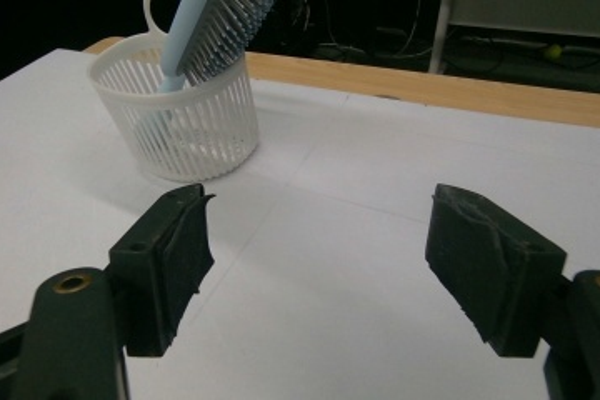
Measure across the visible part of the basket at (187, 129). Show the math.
Physical size: about 16.0 cm
Opposite edges: (114, 47), (247, 158)
Apparent size = sqrt((247 - 114)^2 + (158 - 47)^2) = 173 px
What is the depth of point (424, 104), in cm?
36.5
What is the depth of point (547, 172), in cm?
28.3
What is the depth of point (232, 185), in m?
0.316
